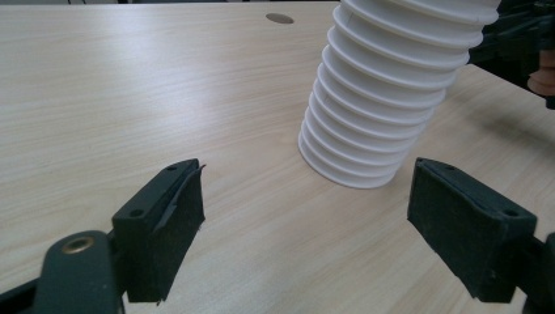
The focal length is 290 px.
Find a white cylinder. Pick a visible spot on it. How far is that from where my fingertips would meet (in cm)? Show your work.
Where the fingertips would meet: pixel (301, 176), depth ≈ 11.4 cm
White cylinder: pixel (401, 42), depth ≈ 15.2 cm
Ahead = object depth − fingertip depth = 15.2 − 11.4 = 3.8 cm
Right of the fingertips ≈ 5.7 cm
Down from the fingertips ≈ -6.9 cm
Distance = √(ahead² + right² + down²) = √(3.8² + 5.7² + (-6.9)²) = 9.7 cm
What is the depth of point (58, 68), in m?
0.264
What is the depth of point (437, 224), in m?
0.085
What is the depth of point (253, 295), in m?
0.151
